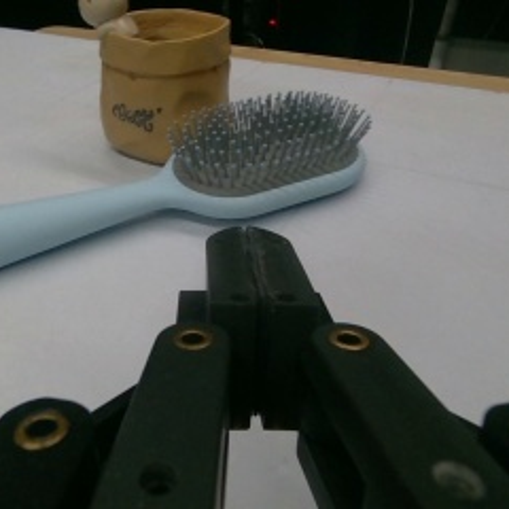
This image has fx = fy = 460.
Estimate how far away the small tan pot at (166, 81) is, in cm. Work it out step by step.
Real size ~ 7.7 cm
Opposite edges: (100, 86), (227, 86)
Apparent size = 227 - 100 = 127 px
Distance from the camera = focal length * real size / apparent size = 460 * 7.7 / 127 = 27.9 cm
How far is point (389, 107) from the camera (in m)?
0.347
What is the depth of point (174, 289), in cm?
20.7
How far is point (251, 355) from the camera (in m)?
0.079
